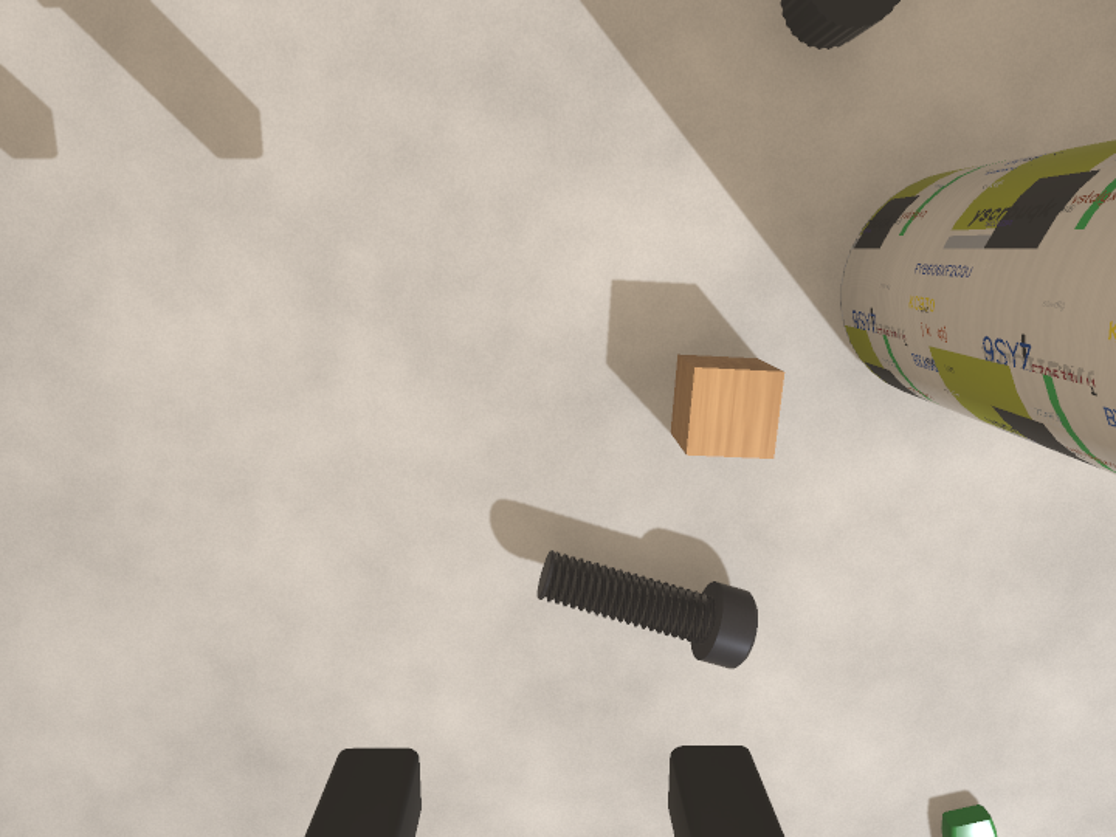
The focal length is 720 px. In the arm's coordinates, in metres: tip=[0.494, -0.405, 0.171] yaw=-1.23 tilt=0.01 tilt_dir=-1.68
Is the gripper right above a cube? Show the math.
Cube: at (726, 406)
Where the gripper would land: (541, 511)
Error right in the picture ~ 0.050 m
Error up in the picture ~ 0.040 m
Picture right, in the arm's axes = (cos(yaw), sin(yaw)) = (cos(-1.23), sin(-1.23)) = (0.334, -0.942)
Picture up, in the arm's axes = (-sin(yaw), cos(yaw)) = (0.942, 0.334)
Move = error right * picture right + error up * picture up = 0.050 * (0.334, -0.942) + 0.040 * (0.942, 0.334) = (0.054, -0.034) m
Target = tip + move = (0.494, -0.405) + (0.054, -0.034) = (0.548, -0.439) m
Length of the move = sqrt(0.054**2 + (-0.034)**2) = 0.064 m
Lined up (within 0.02 m)? 0.064 >= 0.02, so no
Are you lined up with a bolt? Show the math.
Bolt: at (657, 606)
Where the gripper would land: (541, 511)
Error right in the picture ~ 0.035 m
Error up in the picture ~ -0.024 m
Picture right, in the arm's axes = (cos(yaw), sin(yaw)) = (cos(-1.23), sin(-1.23)) = (0.334, -0.942)
Picture up, in the arm's axes = (-sin(yaw), cos(yaw)) = (0.942, 0.334)
Move = error right * picture right + error up * picture up = 0.035 * (0.334, -0.942) + (-0.024) * (0.942, 0.334) = (-0.011, -0.041) m
Target = tip + move = (0.494, -0.405) + (-0.011, -0.041) = (0.483, -0.446) m
Length of the move = sqrt((-0.011)**2 + (-0.041)**2) = 0.042 m
Lined up (within 0.02 m)? 0.042 >= 0.02, so no
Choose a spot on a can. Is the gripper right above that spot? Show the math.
Can: at (998, 296)
Where the gripper would land: (541, 511)
Error right in the picture ~ 0.087 m
Error up in the picture ~ 0.073 m
Picture right, in the arm's axes = (cos(yaw), sin(yaw)) = (cos(-1.23), sin(-1.23)) = (0.334, -0.942)
Picture up, in the arm's axes = (-sin(yaw), cos(yaw)) = (0.942, 0.334)
Move = error right * picture right + error up * picture up = 0.087 * (0.334, -0.942) + 0.073 * (0.942, 0.334) = (0.098, -0.058) m
Target = tip + move = (0.494, -0.405) + (0.098, -0.058) = (0.592, -0.463) m
Length of the move = sqrt(0.098**2 + (-0.058)**2) = 0.114 m
Lined up (within 0.02 m)? 0.114 >= 0.02, so no
